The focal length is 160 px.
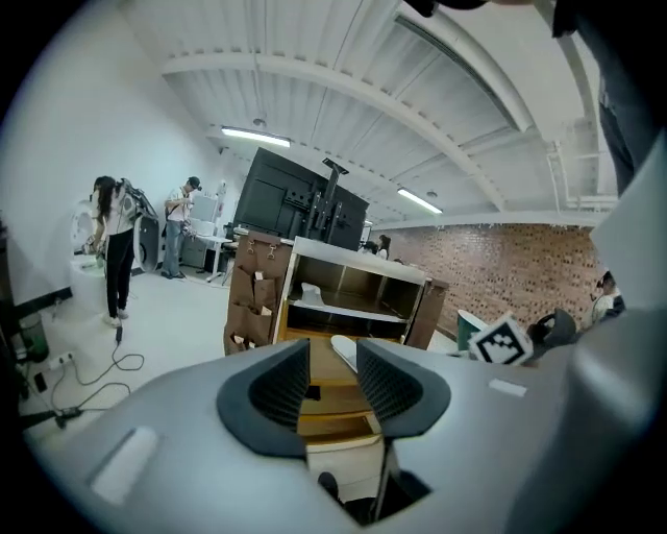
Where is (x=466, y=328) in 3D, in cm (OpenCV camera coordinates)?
(217.7, 104.5, 203.7)

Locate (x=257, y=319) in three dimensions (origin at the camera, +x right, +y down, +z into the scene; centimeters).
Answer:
(-38.1, 27.6, 71.8)

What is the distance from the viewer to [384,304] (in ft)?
3.850

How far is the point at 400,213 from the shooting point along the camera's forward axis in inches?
201.04

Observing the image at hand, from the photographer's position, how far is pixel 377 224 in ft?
18.317

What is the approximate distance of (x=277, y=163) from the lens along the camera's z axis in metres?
1.091

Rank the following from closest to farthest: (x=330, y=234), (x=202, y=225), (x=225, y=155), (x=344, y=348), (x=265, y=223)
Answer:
(x=344, y=348), (x=265, y=223), (x=330, y=234), (x=202, y=225), (x=225, y=155)

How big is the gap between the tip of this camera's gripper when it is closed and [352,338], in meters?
0.745

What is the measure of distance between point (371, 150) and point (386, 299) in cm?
289.0

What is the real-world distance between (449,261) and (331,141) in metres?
3.758

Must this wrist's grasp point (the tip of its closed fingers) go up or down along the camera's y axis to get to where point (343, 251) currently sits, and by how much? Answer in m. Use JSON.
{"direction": "up", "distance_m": 0.115}

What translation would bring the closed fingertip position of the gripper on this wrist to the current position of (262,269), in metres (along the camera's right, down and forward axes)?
(-0.355, -0.030, 0.609)

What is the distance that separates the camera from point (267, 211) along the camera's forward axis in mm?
1126

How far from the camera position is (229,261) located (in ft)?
10.147

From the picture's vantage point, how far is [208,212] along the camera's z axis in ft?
10.202

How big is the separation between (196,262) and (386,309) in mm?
3914

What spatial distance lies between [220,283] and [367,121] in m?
3.800

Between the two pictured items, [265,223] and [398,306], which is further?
[265,223]

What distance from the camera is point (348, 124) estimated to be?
202.1cm

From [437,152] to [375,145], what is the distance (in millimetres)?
1096

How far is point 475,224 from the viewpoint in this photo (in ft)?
9.460

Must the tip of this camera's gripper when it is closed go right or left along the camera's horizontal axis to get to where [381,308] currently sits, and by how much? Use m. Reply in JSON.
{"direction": "right", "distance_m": 0.316}

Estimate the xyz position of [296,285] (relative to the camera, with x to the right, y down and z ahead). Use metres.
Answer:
(-0.263, 0.144, 1.075)

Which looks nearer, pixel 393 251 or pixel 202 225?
pixel 202 225

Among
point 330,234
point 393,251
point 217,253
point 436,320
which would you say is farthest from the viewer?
point 393,251

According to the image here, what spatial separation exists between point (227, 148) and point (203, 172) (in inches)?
41.07

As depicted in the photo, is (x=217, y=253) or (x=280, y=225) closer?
(x=280, y=225)
